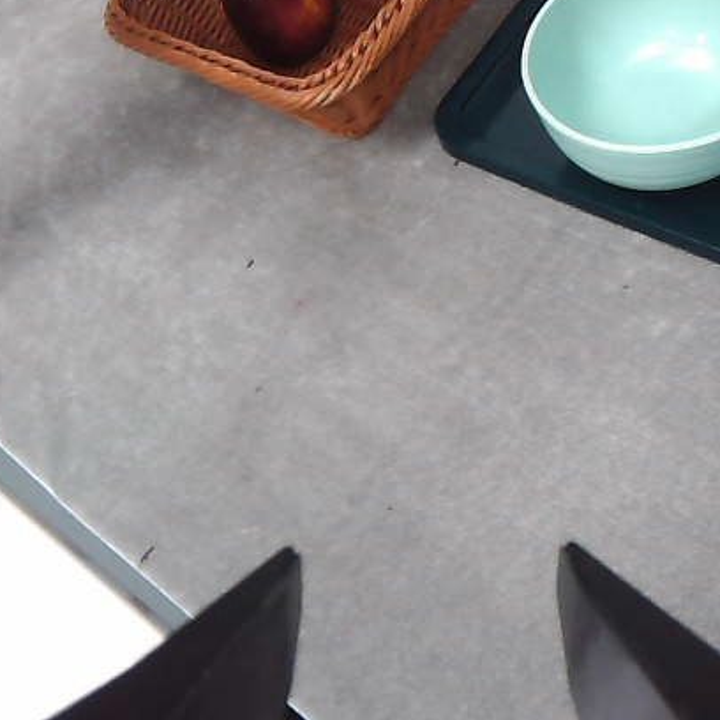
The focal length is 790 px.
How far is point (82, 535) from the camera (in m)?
0.384
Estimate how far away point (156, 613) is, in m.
0.355
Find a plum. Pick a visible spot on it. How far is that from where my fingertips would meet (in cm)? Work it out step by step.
Where the fingertips would meet: pixel (431, 571), depth ≈ 12.3 cm
Plum: pixel (276, 4), depth ≈ 44.0 cm
Forward = object depth − fingertip depth = 44.0 − 12.3 = 31.7 cm
Right of the fingertips ≈ -8.3 cm
Down from the fingertips ≈ -23.7 cm
Total distance = √(forward² + right² + down²) = √(31.7² + (-8.3)² + (-23.7)²) = 40.4 cm
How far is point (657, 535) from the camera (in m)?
0.307
